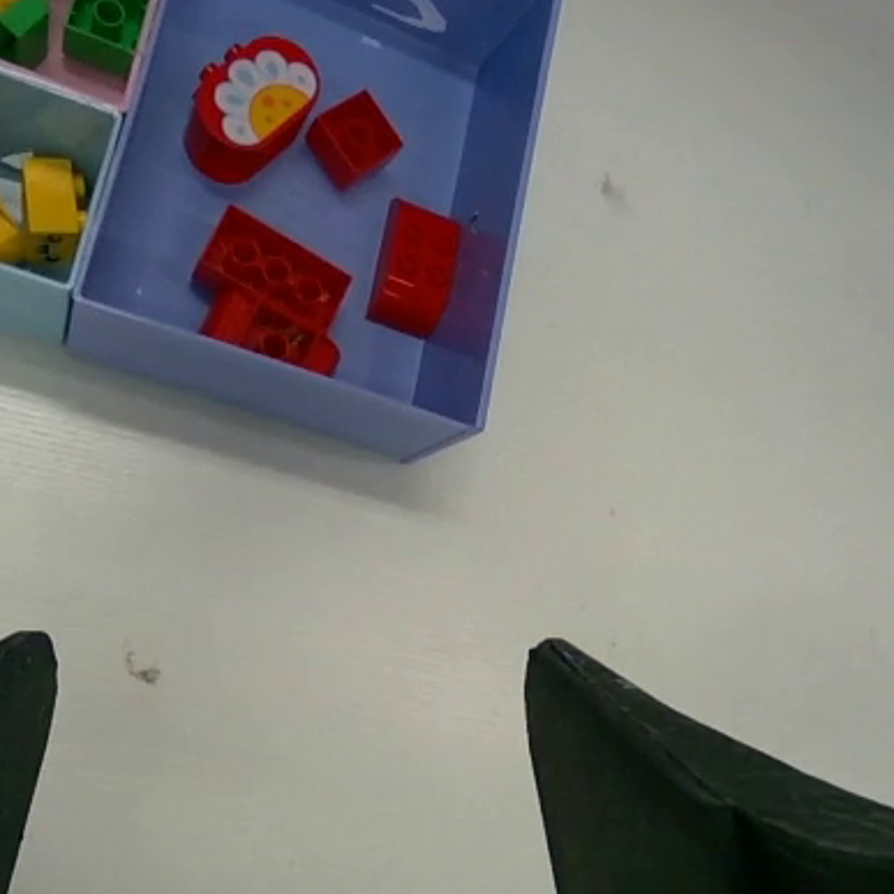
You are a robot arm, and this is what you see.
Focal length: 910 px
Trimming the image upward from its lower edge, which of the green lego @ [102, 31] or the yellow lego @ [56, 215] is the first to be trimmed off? the yellow lego
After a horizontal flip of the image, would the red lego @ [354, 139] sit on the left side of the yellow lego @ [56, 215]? yes
